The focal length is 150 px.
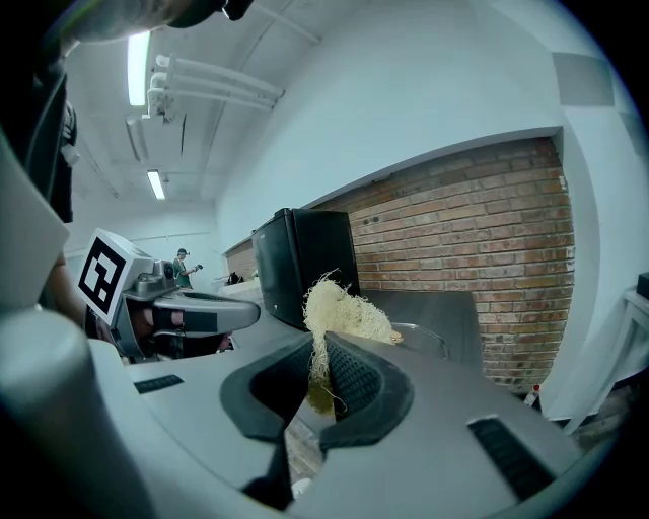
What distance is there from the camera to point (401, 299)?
71.2 cm

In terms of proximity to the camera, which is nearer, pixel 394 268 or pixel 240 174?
pixel 394 268

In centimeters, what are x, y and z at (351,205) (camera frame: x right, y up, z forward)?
(19.4, 34.4, 100.6)

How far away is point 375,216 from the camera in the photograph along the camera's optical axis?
2.950 feet

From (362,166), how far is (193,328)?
92.2cm

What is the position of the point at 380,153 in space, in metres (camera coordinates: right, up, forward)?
(0.298, 0.526, 0.674)

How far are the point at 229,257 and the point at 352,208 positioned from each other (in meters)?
3.672

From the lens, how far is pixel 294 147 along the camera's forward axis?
3.734 feet

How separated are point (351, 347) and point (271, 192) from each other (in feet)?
5.417

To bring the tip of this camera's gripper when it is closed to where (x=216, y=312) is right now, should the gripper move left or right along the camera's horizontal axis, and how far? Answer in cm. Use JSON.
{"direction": "left", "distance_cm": 9.5}

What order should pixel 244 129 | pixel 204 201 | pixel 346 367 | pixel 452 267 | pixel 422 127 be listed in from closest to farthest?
pixel 346 367, pixel 422 127, pixel 452 267, pixel 244 129, pixel 204 201

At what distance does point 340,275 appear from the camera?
702 mm

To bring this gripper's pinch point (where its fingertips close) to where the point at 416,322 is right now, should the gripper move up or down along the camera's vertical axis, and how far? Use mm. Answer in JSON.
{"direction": "down", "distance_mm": 191}

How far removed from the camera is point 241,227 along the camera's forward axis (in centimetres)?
218.4

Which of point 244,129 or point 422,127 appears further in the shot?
point 244,129

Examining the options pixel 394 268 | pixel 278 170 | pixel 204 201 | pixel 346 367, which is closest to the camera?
pixel 346 367

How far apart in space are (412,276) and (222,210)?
12.745 feet

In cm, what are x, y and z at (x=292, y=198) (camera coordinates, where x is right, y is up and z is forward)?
(-25.9, 48.5, 123.3)

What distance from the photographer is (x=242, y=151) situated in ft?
6.671

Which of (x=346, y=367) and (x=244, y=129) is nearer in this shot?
(x=346, y=367)

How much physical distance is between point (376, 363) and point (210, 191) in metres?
4.842

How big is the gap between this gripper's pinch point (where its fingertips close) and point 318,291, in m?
0.028

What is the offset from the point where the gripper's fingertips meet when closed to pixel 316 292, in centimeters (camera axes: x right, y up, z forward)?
(0.2, 2.3, 1.4)

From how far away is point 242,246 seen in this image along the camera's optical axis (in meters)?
2.709

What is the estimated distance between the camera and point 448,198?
0.600 metres

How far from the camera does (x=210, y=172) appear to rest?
2708 millimetres

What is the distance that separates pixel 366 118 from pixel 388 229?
0.671 meters
